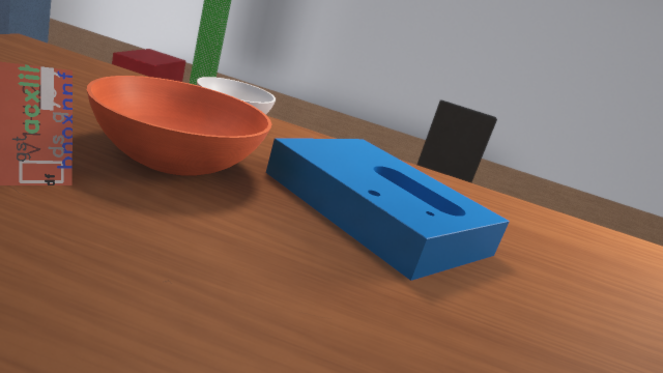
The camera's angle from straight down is 70 degrees.
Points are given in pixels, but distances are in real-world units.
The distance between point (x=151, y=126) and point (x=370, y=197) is 16.7 cm.
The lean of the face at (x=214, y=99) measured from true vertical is 18 degrees.
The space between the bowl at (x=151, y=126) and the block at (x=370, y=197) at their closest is 1.2 cm.
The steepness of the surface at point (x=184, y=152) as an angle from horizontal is 63 degrees.
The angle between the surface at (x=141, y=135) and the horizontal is 68 degrees.
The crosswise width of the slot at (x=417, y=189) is 3.2 cm.
